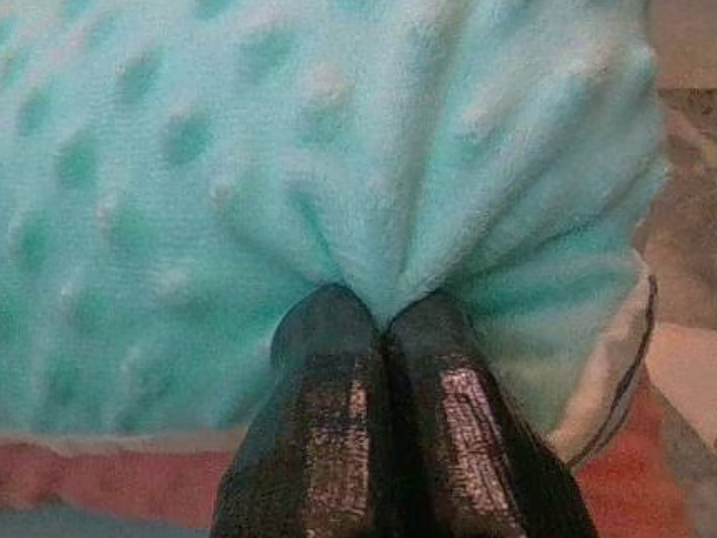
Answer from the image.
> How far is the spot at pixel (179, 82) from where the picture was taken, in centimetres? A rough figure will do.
Estimated at 11 centimetres.
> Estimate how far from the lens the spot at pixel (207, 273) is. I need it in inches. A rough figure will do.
I'd estimate 4 inches.
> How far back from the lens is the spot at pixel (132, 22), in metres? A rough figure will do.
It's 0.12 metres away.
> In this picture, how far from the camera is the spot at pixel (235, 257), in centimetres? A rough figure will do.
Roughly 10 centimetres.
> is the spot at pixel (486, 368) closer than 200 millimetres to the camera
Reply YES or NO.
YES
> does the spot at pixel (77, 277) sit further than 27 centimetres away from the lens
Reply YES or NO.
NO
